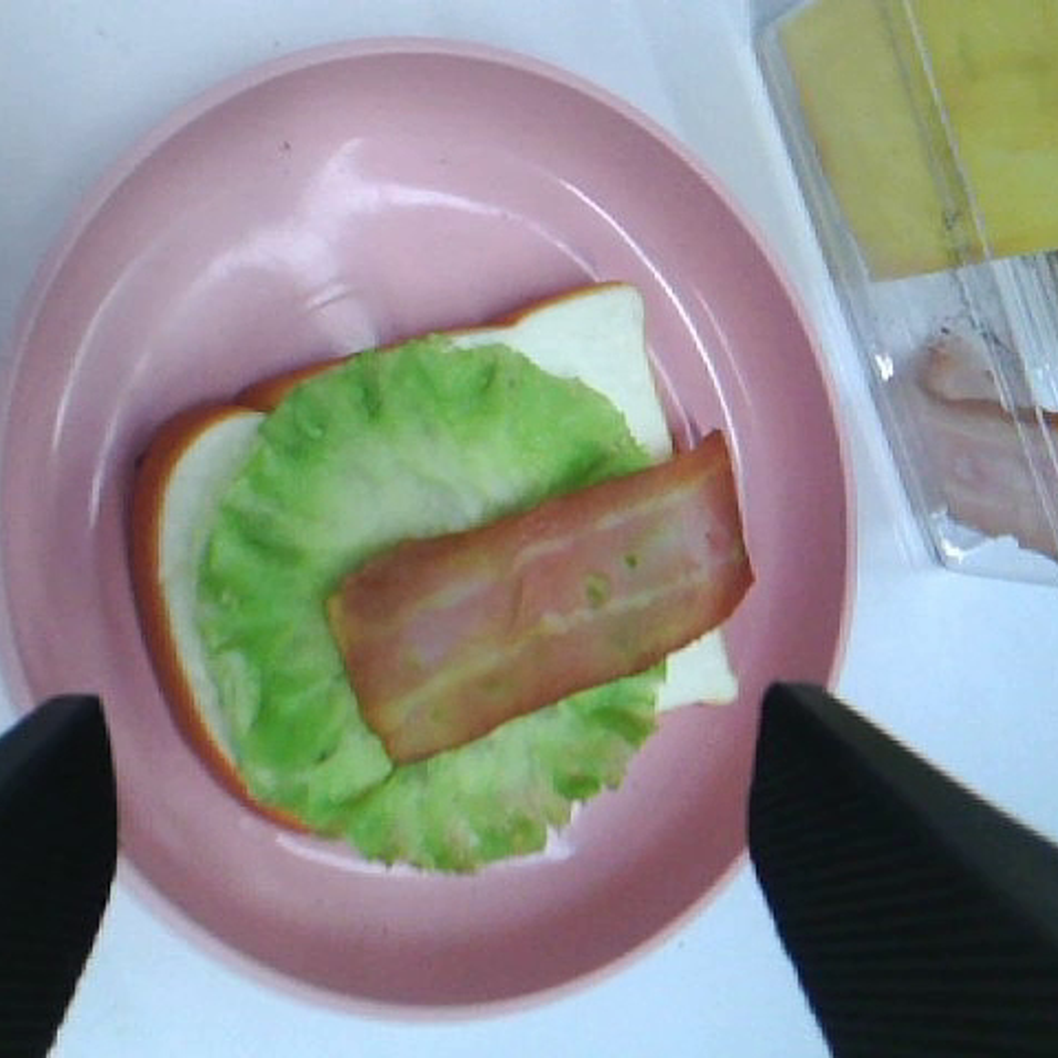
which one is shorter in length in real life, the sandwich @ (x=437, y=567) or the bacon strip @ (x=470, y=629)?
Answer: The bacon strip.
Given the bacon strip, is the lettuce leaf down or up from it in the picture?
Answer: Up.
Hey, the place where the bacon strip @ (x=470, y=629) is: how would the sandwich @ (x=437, y=567) have to move to get there, in the camera's left/right, up/down and forward/back?
Answer: Right by 0.7 cm / down by 1.3 cm / forward by 0.1 cm.
